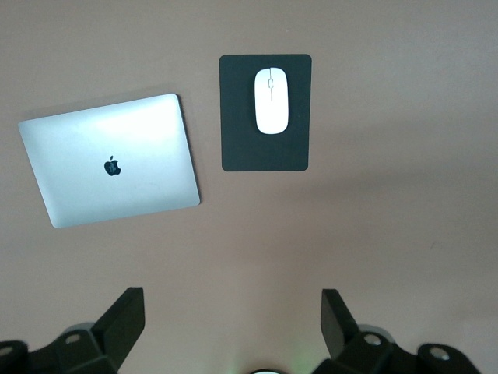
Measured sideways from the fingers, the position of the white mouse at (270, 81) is 4.2 centimeters to the right.
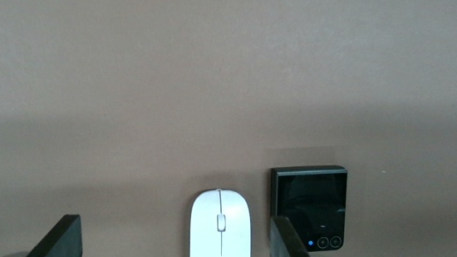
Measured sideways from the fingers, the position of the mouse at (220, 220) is 3.2 centimeters to the right.
